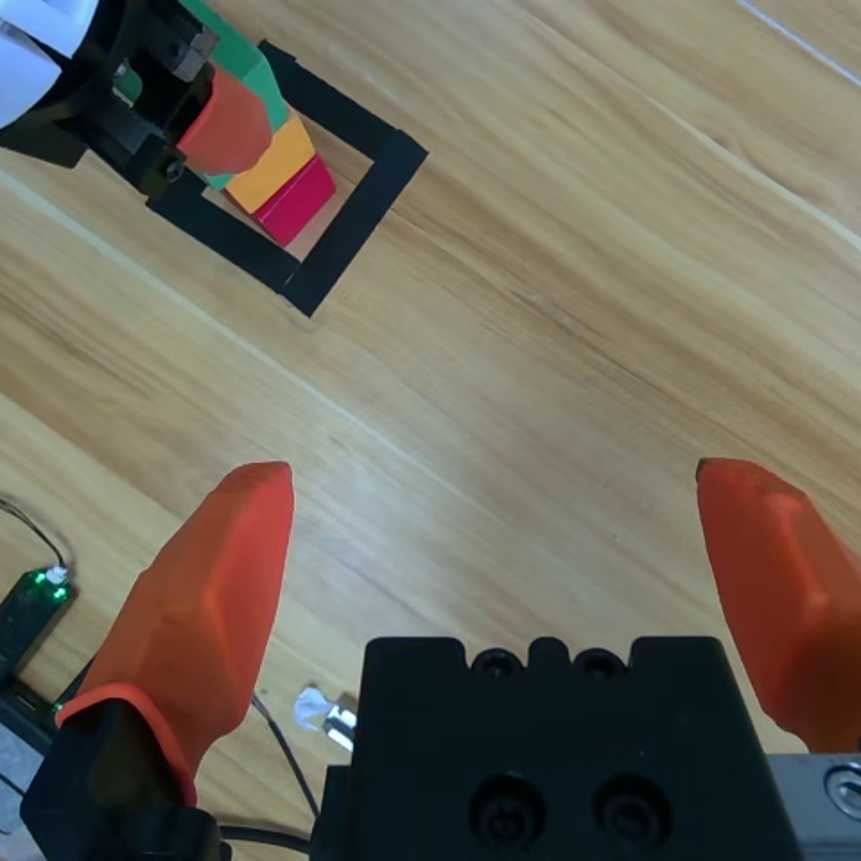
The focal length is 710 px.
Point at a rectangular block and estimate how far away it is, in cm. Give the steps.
Position in the image: (307, 192)
Opposite edges: (268, 232), (327, 172)
Size in the image = √((327 − 268)² + (232 − 172)²) = 84 px
Actual size ≈ 3.9 cm
Distance from the camera = focal length × actual size / size in the image = 710 × 3.9 / 84 = 33.0 cm
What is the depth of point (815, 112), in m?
0.35
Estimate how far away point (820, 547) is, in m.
0.11
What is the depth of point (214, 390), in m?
0.35
